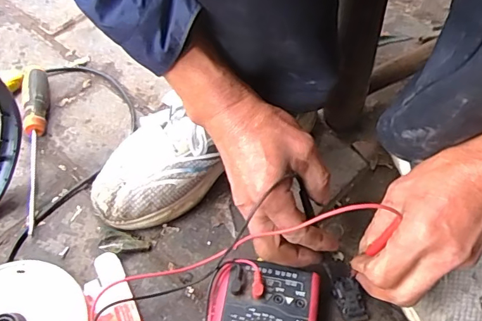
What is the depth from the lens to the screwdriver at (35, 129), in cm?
54.3
